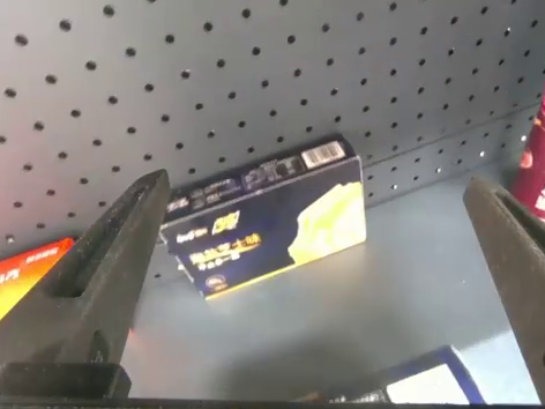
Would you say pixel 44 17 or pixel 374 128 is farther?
pixel 374 128

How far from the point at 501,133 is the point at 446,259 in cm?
15.1

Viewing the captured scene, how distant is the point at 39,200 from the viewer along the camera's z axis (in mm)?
305

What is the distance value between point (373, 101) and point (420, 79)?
46 mm

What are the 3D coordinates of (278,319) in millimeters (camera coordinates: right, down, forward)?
(6, 104, 343)

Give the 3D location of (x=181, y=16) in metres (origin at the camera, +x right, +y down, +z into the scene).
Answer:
(-0.059, -0.123, 0.251)

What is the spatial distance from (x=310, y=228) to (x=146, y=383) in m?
0.194

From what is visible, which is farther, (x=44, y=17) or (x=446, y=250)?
(x=446, y=250)

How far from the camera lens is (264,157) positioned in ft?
1.100

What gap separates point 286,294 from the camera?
0.354m

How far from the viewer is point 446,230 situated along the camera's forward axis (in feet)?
1.192

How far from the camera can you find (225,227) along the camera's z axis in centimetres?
31.3

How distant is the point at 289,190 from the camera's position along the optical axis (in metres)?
0.306

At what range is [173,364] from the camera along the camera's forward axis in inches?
13.08

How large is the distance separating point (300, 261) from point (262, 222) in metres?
0.070

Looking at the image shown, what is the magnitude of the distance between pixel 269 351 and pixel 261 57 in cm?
24.2

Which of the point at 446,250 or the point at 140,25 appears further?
the point at 446,250

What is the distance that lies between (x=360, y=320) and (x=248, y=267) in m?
0.111

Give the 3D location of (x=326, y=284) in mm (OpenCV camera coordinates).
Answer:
(51, 76, 355)

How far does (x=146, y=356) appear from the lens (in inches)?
13.25

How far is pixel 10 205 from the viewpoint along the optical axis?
0.301 meters
